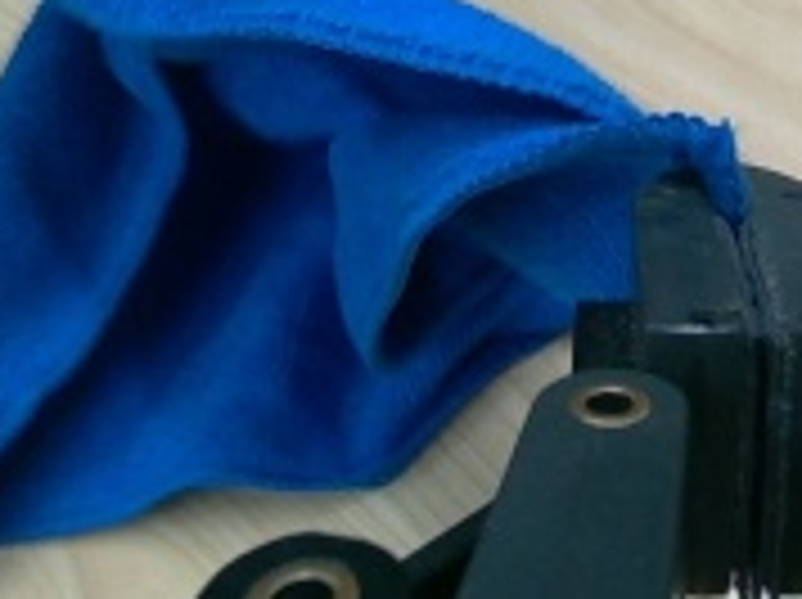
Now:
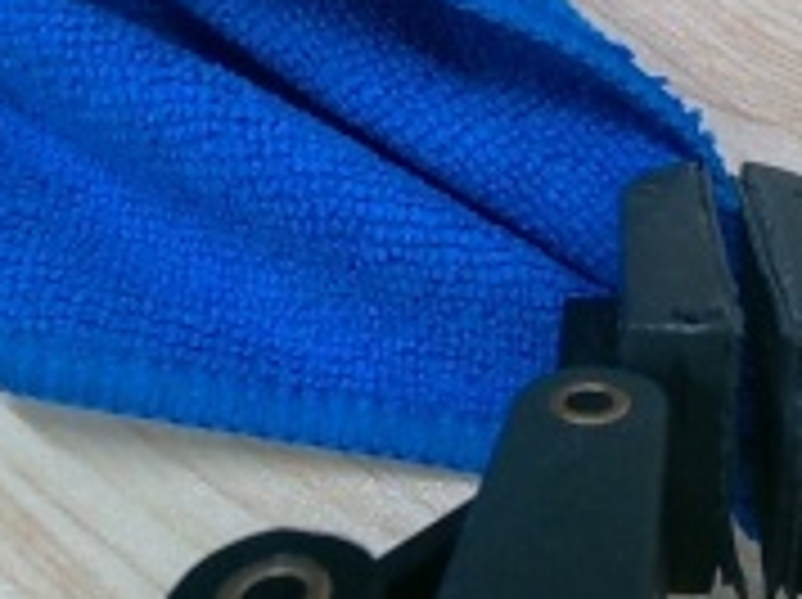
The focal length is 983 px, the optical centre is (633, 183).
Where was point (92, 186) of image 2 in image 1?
hidden
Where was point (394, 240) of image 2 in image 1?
hidden
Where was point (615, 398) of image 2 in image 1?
on the gripper
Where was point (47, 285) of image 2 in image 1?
hidden
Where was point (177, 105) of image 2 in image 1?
hidden
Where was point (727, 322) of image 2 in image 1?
on the gripper
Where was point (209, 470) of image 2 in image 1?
out of view
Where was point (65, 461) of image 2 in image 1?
out of view
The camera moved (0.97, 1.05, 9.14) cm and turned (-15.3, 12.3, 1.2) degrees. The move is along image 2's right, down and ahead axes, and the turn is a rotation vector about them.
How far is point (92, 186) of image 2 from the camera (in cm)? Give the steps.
Match in image 1: hidden, so can't triangulate
Depth ≈ 9.5 cm
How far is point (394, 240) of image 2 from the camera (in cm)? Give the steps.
Match in image 1: hidden, so can't triangulate
Depth ≈ 9.1 cm
